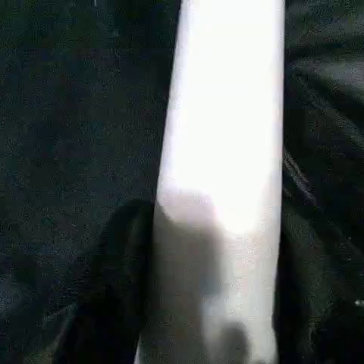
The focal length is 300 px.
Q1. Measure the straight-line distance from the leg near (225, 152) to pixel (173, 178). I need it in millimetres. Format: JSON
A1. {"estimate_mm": 18}

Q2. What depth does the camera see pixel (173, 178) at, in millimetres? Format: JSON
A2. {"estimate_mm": 92}

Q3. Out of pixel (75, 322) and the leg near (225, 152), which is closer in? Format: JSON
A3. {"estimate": "pixel (75, 322)"}

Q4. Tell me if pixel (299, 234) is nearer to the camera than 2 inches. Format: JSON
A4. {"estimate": false}

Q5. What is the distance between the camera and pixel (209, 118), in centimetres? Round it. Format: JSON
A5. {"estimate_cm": 9}

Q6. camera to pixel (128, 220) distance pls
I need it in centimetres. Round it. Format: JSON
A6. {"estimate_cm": 9}

